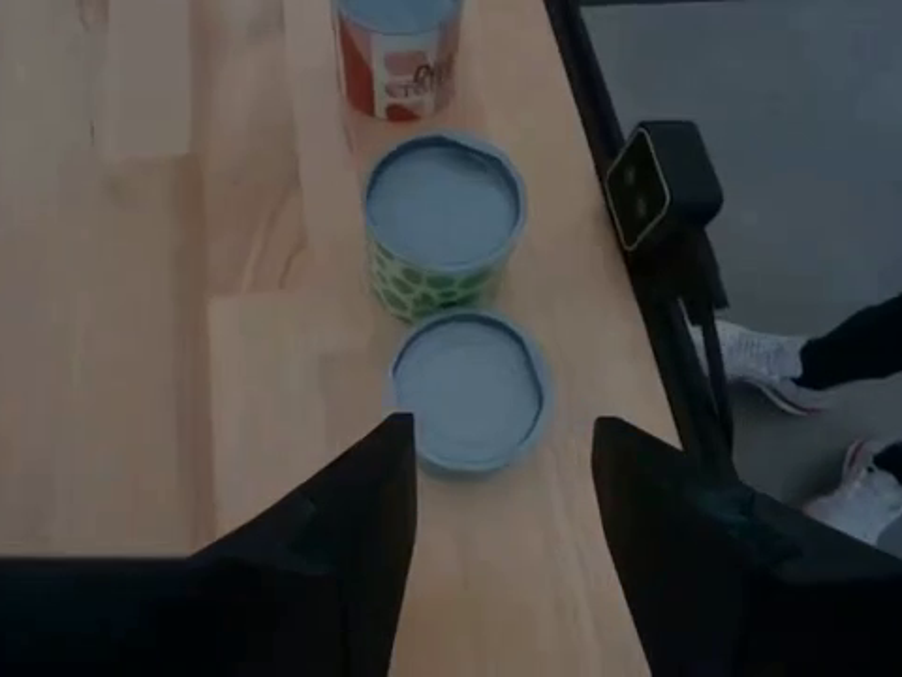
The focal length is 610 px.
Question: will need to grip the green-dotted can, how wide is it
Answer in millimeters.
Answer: Approximately 60 millimeters

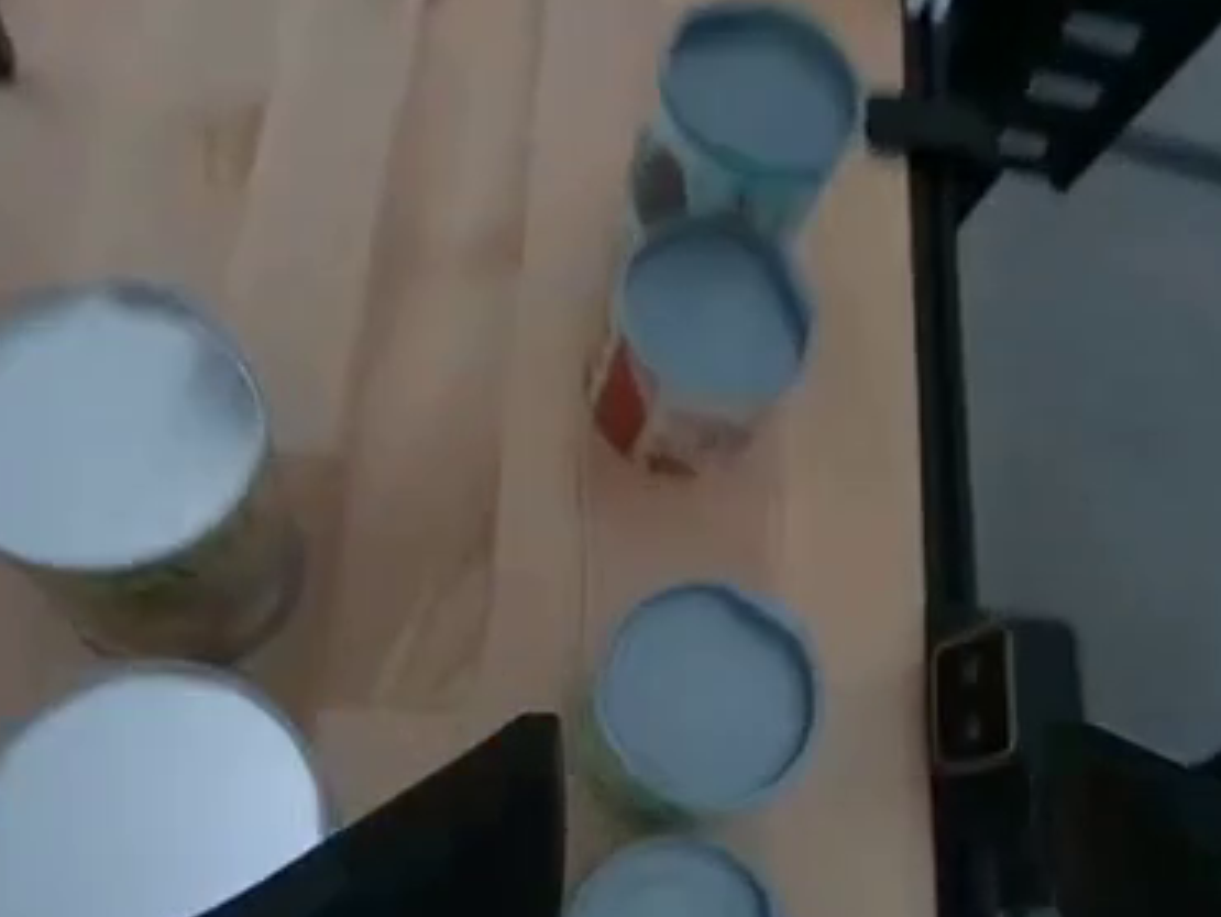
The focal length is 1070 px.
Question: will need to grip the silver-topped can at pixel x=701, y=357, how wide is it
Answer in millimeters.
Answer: Approximately 59 millimeters

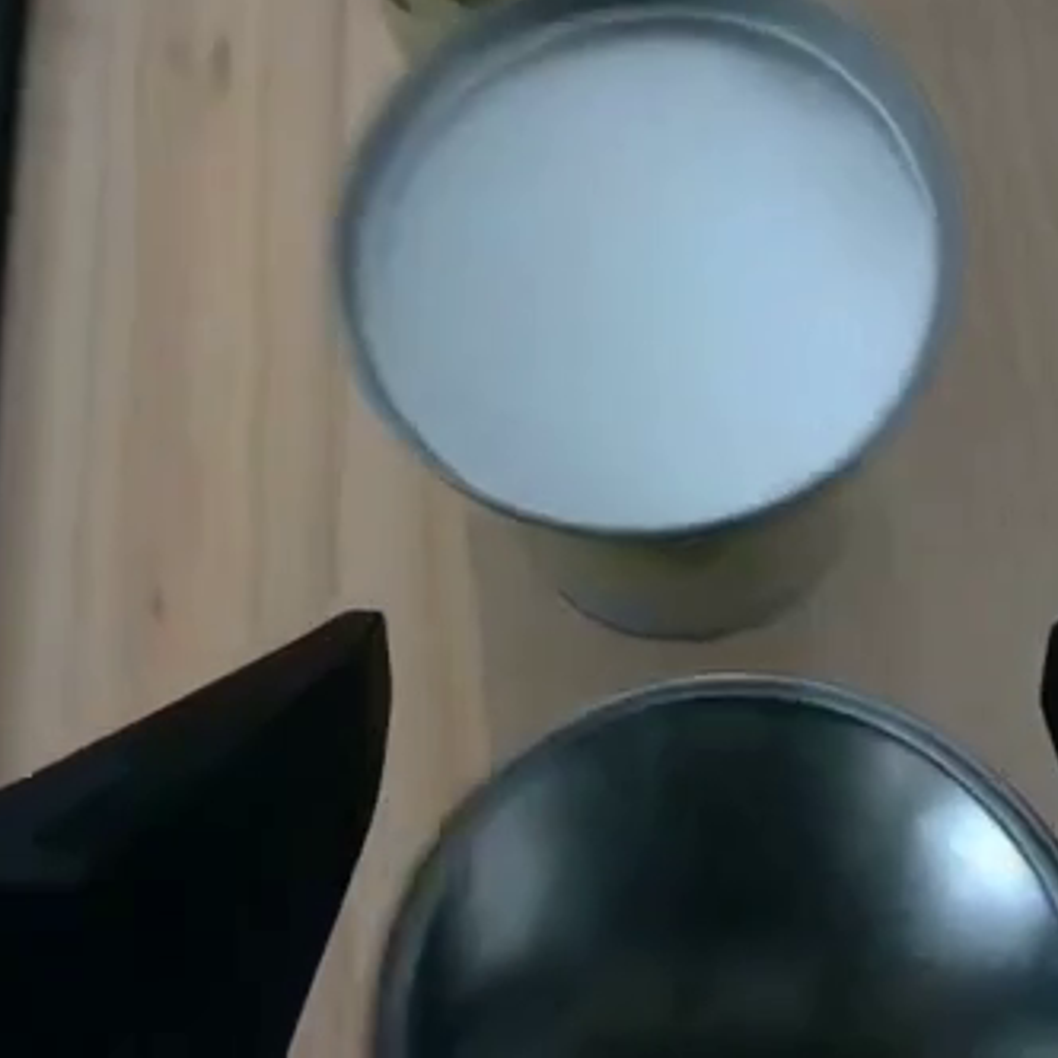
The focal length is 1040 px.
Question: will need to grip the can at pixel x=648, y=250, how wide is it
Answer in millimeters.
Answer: Approximately 66 millimeters

